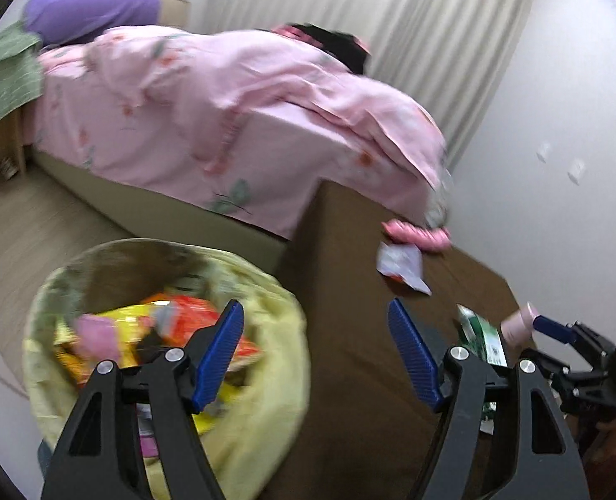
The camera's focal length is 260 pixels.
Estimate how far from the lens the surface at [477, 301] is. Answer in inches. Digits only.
14.0
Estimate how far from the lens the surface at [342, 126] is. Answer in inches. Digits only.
18.1
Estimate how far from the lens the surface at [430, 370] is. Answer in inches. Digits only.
2.6
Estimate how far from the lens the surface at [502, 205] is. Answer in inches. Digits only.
44.6
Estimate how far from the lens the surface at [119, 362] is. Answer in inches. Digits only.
5.1
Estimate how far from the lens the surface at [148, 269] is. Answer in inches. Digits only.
9.0
